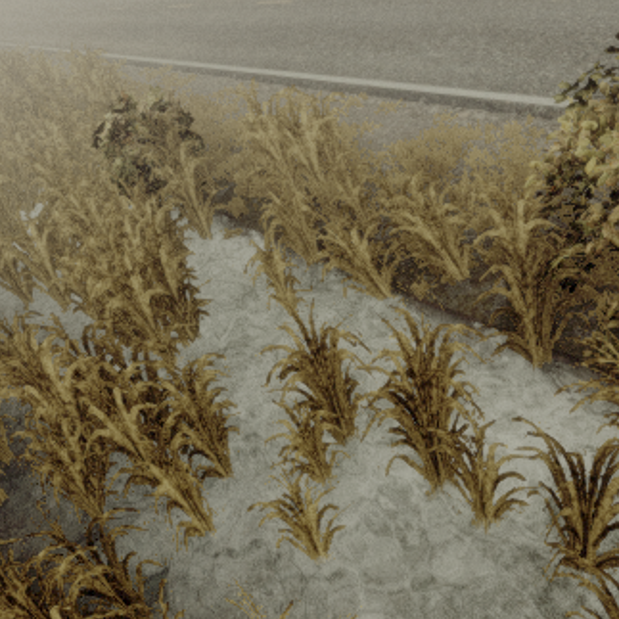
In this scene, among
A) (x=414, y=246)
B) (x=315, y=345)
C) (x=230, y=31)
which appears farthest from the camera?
(x=230, y=31)

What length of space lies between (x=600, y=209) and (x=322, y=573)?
3.81 m

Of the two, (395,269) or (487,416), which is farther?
(395,269)

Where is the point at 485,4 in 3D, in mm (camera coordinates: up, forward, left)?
(6134, 12507, -3462)

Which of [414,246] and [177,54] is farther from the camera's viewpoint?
[177,54]

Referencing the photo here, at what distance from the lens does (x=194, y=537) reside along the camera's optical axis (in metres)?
5.93

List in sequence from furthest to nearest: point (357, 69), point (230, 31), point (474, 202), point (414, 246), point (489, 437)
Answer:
point (230, 31) > point (357, 69) > point (474, 202) > point (414, 246) > point (489, 437)

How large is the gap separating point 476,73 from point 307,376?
7317mm

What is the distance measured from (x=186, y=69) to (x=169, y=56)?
68.1 inches

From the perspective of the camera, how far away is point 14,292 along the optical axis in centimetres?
973

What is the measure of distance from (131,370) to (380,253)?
376 cm

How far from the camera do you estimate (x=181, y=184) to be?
9.26 m

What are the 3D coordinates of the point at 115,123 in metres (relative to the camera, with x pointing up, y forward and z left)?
(3.15, 9.87, 3.28)

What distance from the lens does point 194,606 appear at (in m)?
5.42

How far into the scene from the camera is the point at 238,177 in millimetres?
10105

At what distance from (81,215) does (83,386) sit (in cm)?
436

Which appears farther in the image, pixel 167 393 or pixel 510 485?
pixel 167 393

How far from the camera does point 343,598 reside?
5214mm

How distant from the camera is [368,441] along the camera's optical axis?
6.30 meters

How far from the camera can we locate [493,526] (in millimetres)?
5354

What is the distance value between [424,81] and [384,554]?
329 inches

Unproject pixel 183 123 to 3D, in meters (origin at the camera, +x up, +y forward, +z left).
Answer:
(3.23, 10.25, 2.21)

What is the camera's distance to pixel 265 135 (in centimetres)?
882
